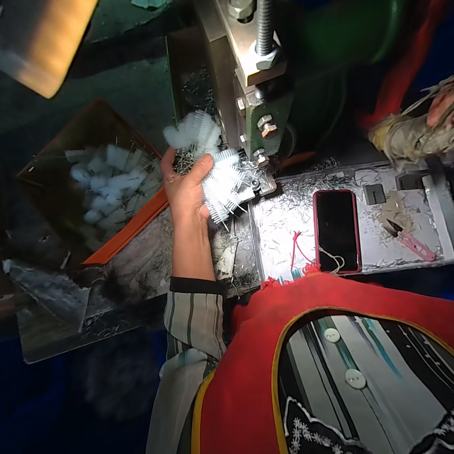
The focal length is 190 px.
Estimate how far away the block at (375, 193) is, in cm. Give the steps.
Endpoints: (364, 196), (384, 192)
Real span ≈ 4.0 cm
Span in pixels = sqrt((384 - 364)^2 + (196 - 192)^2) = 20 px
Depth = focal length * real span / span in pixels = 190 * 4.0 / 20 = 38.0 cm
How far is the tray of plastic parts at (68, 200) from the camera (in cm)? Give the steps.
Endpoints: (51, 228), (145, 138)
Real span ≈ 27.5 cm
Span in pixels = sqrt((145 - 51)^2 + (228 - 138)^2) = 130 px
Depth = focal length * real span / span in pixels = 190 * 27.5 / 130 = 40.2 cm
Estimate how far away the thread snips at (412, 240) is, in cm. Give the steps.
Endpoints: (386, 221), (436, 257)
Real span ≈ 11.7 cm
Span in pixels = sqrt((436 - 386)^2 + (257 - 221)^2) = 62 px
Depth = focal length * real span / span in pixels = 190 * 11.7 / 62 = 35.9 cm
